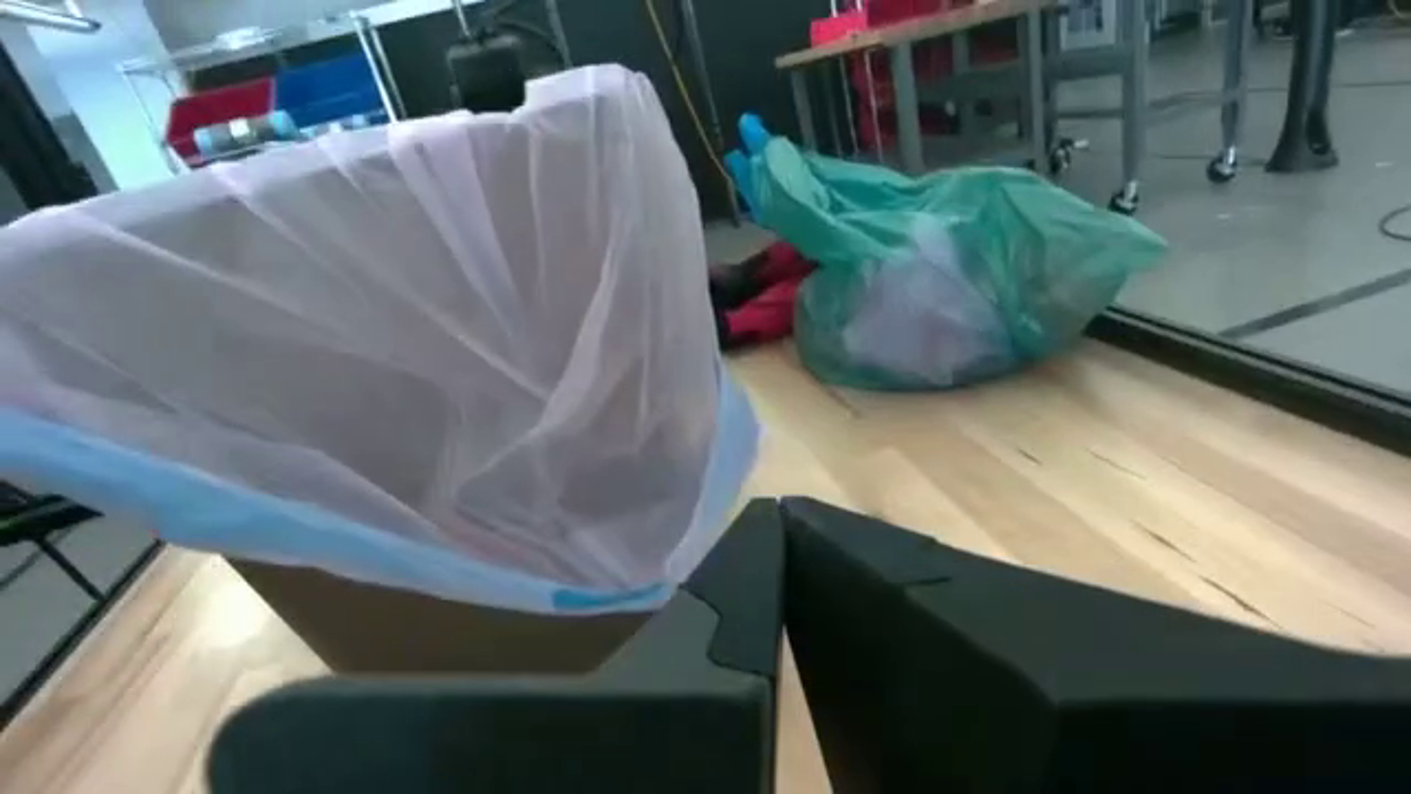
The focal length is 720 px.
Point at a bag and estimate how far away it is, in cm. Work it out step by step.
Pixel: (360, 356)
Edges: (297, 146), (415, 589)
Apparent span = √((415 - 297)² + (589 - 146)²) = 458 px
True span ≈ 12.4 cm
Distance = focal length · true span / apparent span = 720 · 12.4 / 458 = 19.5 cm
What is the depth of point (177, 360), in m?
0.189
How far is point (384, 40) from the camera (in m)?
4.152
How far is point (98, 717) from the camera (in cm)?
39.6
